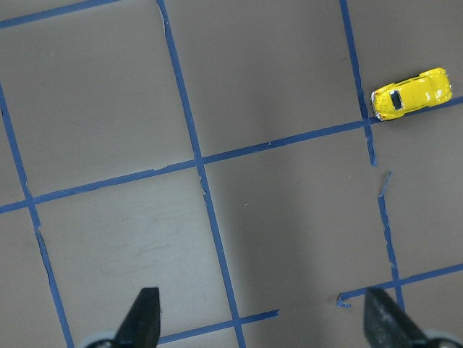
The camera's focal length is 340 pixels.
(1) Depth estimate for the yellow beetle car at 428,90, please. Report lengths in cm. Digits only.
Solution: 43.8
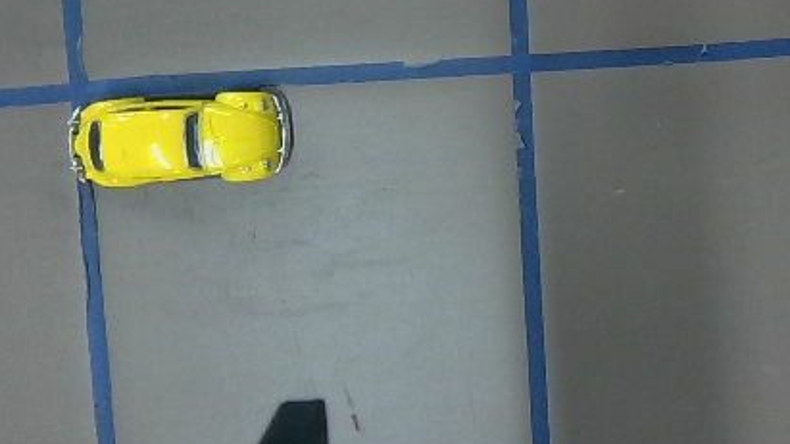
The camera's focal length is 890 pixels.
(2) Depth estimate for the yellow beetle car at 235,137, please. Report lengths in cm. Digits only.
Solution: 46.1
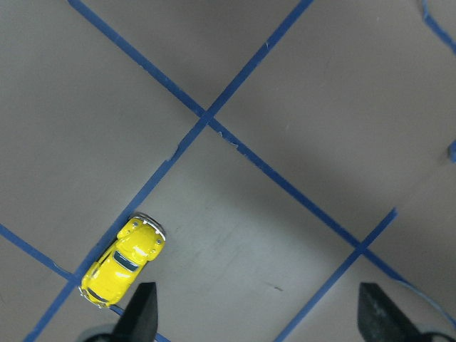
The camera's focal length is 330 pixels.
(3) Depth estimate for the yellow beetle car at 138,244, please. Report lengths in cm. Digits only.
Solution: 35.1
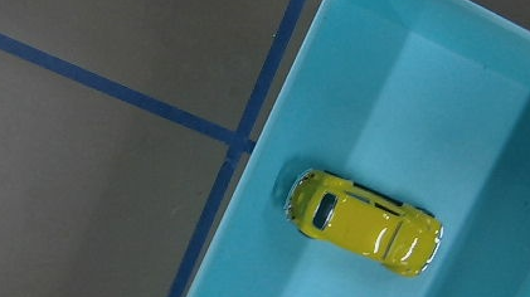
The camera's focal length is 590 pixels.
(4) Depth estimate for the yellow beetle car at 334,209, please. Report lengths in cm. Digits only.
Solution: 38.4
